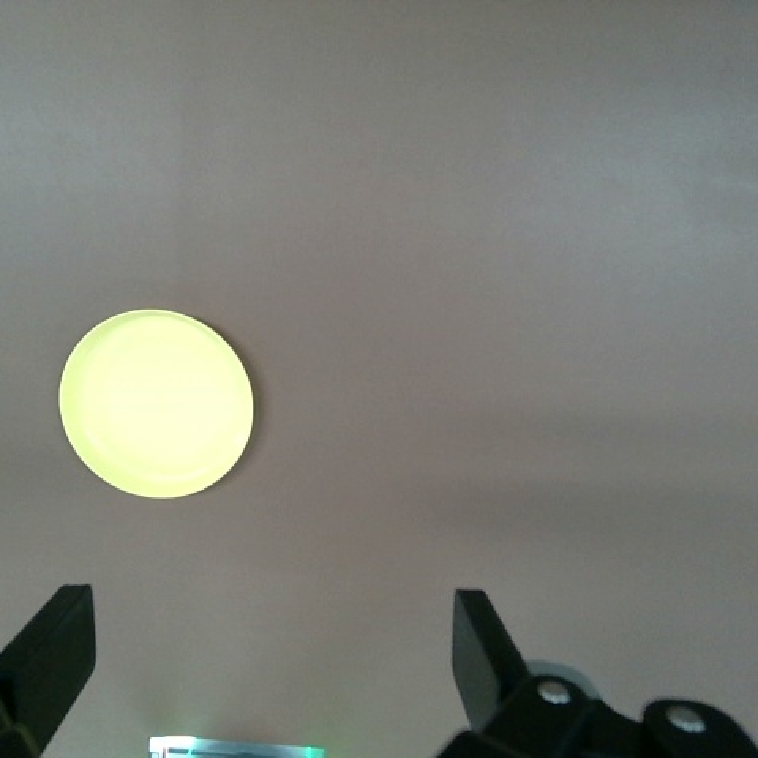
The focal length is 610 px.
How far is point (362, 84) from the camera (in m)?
0.538
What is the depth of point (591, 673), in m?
0.645
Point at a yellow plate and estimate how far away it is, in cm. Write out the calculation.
Location: (153, 398)
Edges: (60, 403), (251, 403)
Span in the image = 251 - 60 = 191 px
Actual span ≈ 18.3 cm
Distance = focal length × actual span / span in the image = 610 × 18.3 / 191 = 58.4 cm
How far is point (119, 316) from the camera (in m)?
0.564
